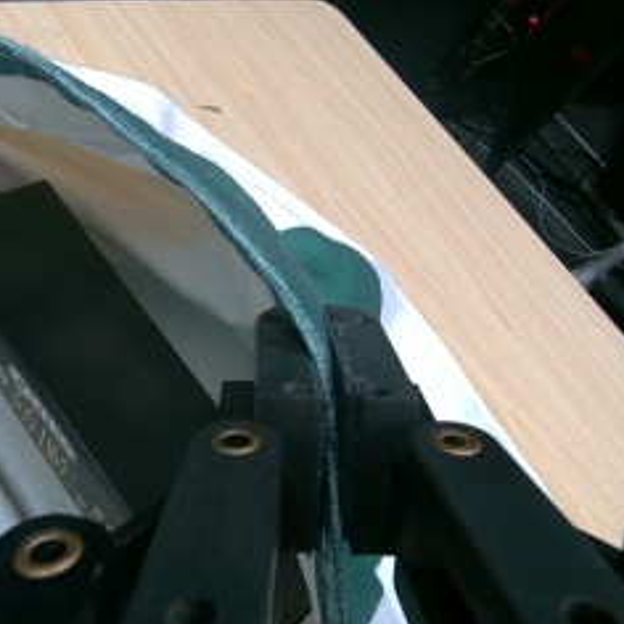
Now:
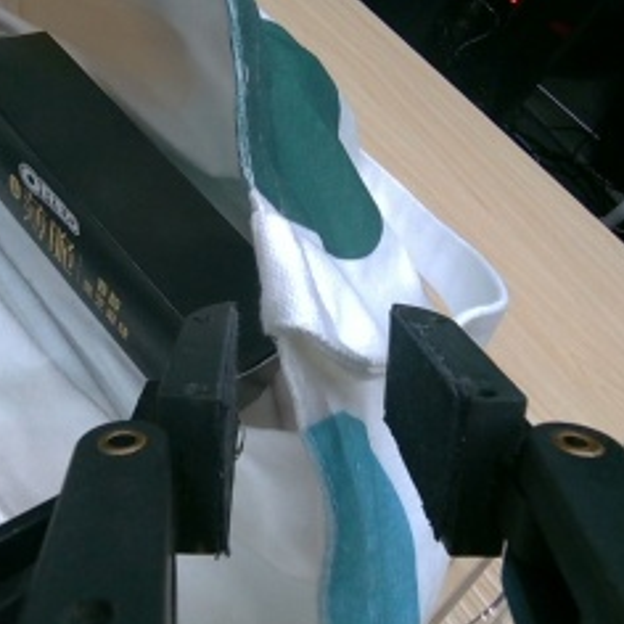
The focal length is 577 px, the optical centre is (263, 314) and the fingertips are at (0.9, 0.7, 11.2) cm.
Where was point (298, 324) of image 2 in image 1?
out of view
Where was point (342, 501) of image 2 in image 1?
out of view
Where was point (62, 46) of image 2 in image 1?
[59, 194]
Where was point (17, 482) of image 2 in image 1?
out of view
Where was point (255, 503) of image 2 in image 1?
out of view
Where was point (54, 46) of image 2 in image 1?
[51, 198]
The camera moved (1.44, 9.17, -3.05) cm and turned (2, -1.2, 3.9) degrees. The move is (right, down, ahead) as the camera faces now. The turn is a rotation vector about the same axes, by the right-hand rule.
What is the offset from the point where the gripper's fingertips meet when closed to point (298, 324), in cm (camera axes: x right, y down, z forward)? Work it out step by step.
Match in image 1: out of view, so can't triangulate
Estimated depth ≈ 11.7 cm
Right of the camera = (x − centre x) × depth / focal length = (298 − 263) × 11.7 / 577 = 0.7 cm
Down from the camera = (y − centre y) × depth / focal length = (324 − 314) × 11.7 / 577 = 0.2 cm
From the fingertips = (right, down, depth) − fingertips = (0.7, 0.2, 11.7) − (0.9, 0.7, 11.2) = (-0.2, -0.5, 0.5) cm
Between the fingers? maybe
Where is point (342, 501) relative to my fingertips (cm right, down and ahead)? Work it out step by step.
Match in image 1: out of view, so can't triangulate
Estimated depth ≈ 12.3 cm
Right of the camera = (x − centre x) × depth / focal length = (342 − 263) × 12.3 / 577 = 1.7 cm
Down from the camera = (y − centre y) × depth / focal length = (501 − 314) × 12.3 / 577 = 4.0 cm
From the fingertips = (right, down, depth) − fingertips = (1.7, 4.0, 12.3) − (0.9, 0.7, 11.2) = (0.8, 3.3, 1.1) cm
Between the fingers? no
